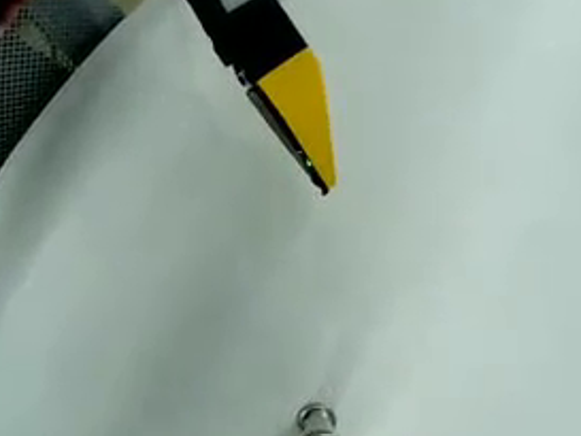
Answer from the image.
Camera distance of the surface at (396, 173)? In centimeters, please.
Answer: around 21.8 cm
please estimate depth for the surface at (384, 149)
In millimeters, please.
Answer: around 222 mm
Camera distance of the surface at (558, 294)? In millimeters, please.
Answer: around 200 mm
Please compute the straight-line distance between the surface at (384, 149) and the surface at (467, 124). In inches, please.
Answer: around 2.0 in
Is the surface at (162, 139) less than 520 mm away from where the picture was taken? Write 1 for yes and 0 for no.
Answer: 1
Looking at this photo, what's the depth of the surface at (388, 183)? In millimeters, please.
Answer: around 217 mm
